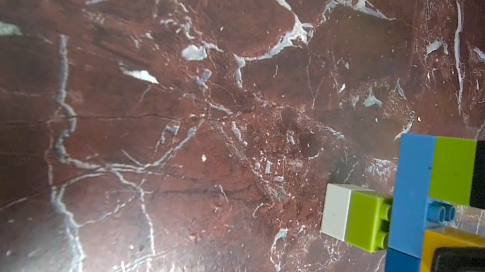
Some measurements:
how big is the lime-green brick located at [455, 152] lengthwise
Options: 0.8 cm | 6.4 cm | 1.6 cm | 3.2 cm
-> 3.2 cm
